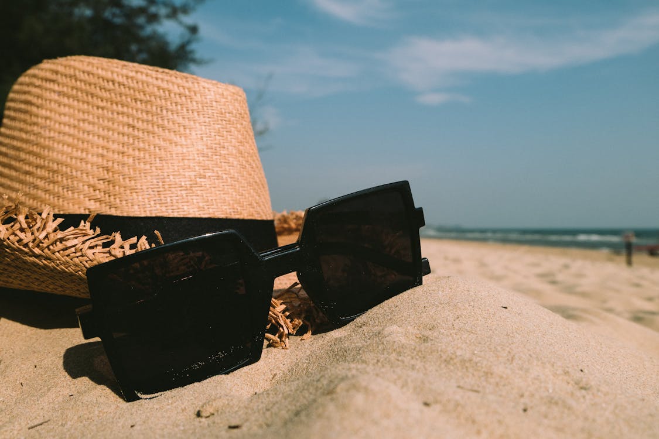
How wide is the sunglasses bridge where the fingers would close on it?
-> 0.6 inches
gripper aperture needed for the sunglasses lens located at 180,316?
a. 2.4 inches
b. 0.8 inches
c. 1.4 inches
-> a
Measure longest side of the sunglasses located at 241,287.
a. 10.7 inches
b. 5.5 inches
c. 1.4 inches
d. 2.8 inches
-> b
